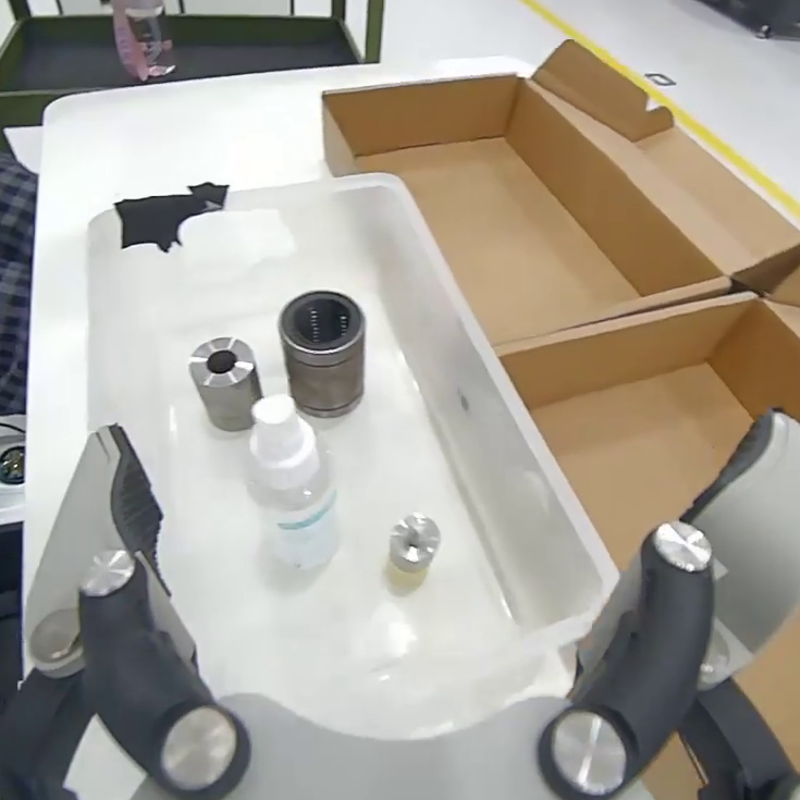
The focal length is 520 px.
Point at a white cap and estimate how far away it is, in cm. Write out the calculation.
Pixel: (283, 443)
Endpoints: (275, 395), (290, 486)
Size in pixels = sqrt((290 - 275)^2 + (486 - 395)^2) = 92 px
True size ≈ 4.0 cm
Distance from the camera = focal length * true size / size in pixels = 520 * 4.0 / 92 = 22.6 cm
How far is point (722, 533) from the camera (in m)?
0.085
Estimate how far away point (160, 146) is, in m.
0.519
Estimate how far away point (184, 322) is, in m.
0.381
